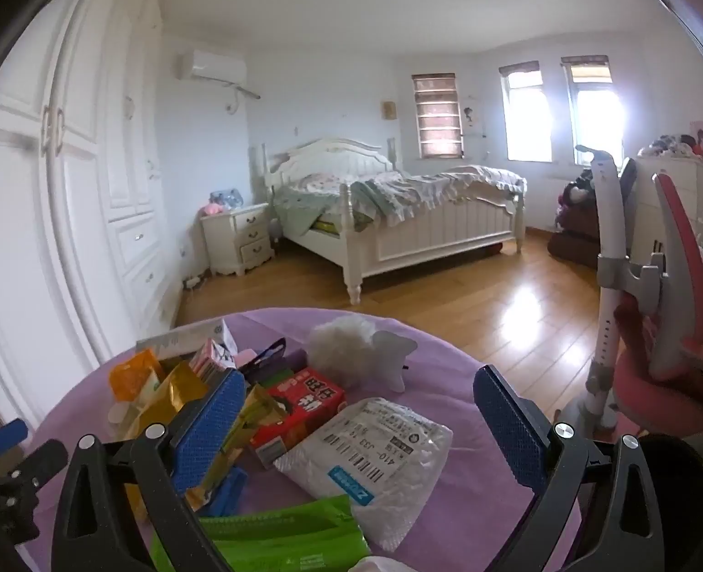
- distance from camera to the spot at pixel [242, 193]: 3.04m
- viewer distance to the spot at pixel [140, 255]: 1.20m
- the white bubble mailer at pixel [377, 456] observed depth: 0.15m
- direct distance the spot at pixel [409, 58]–the white bubble mailer at pixel [377, 456]: 5.05m
- the spot at pixel [444, 250] camera distance: 2.02m
- the spot at pixel [122, 273] observed depth: 0.91m
- sensor-to-spot at pixel [409, 58] distance: 3.38m
- Euclidean distance the spot at pixel [122, 273] to the spot at pixel [140, 255]: 0.35m
